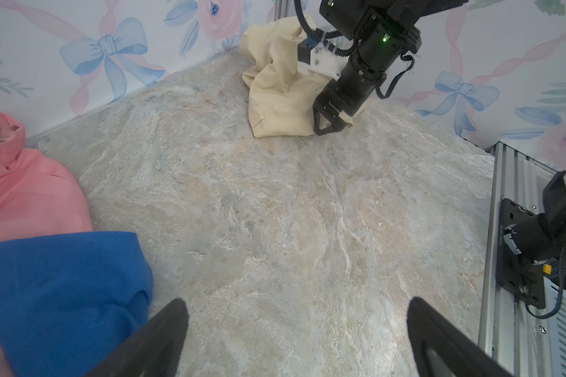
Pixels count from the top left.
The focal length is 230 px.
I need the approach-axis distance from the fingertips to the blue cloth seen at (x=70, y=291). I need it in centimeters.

about 9.1cm

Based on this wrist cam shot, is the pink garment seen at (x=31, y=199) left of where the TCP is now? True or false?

true

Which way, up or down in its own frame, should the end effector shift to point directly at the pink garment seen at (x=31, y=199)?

down

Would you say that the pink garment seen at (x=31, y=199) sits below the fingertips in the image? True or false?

false

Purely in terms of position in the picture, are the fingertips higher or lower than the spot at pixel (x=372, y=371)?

higher

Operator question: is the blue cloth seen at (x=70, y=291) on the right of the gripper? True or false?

false

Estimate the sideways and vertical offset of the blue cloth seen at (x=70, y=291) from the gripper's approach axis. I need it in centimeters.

21.9cm to the left; 10.3cm down

